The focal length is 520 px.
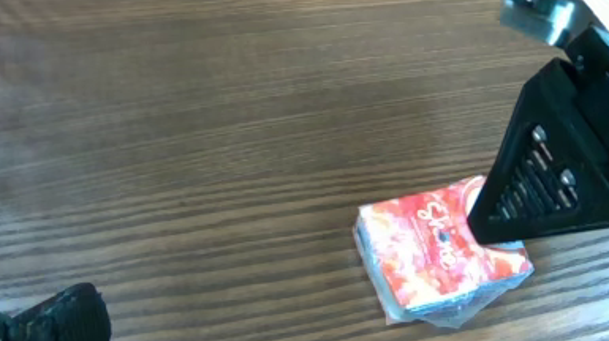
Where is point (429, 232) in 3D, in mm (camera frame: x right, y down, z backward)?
(59, 29, -237)

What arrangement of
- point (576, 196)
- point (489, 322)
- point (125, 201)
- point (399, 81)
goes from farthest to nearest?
point (399, 81)
point (125, 201)
point (489, 322)
point (576, 196)

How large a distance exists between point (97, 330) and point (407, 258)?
0.517 feet

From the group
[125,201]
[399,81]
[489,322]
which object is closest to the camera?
[489,322]

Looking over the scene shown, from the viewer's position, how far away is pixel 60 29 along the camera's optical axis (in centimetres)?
31.7

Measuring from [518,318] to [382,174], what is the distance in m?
0.101

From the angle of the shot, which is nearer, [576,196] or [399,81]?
[576,196]

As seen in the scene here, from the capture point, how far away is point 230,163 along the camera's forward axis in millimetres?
281

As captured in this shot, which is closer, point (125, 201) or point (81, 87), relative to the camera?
point (125, 201)

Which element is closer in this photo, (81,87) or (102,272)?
(102,272)

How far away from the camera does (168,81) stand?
0.303 metres

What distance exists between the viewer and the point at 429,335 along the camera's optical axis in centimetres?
24.4

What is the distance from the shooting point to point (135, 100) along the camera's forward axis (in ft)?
0.970

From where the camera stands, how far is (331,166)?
28.3 centimetres

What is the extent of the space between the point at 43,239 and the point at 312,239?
12.4 cm

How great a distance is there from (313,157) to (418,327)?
10.4 cm

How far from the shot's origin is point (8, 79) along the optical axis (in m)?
0.297

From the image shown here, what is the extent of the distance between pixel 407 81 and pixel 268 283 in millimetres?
150

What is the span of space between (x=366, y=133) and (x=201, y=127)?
3.60 inches

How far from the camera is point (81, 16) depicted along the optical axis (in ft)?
1.057

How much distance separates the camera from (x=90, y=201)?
0.267 metres

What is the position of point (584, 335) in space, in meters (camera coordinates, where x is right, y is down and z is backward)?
(0.140, 0.083, -0.246)

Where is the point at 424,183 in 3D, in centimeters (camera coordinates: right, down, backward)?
(6.7, 0.8, -28.1)
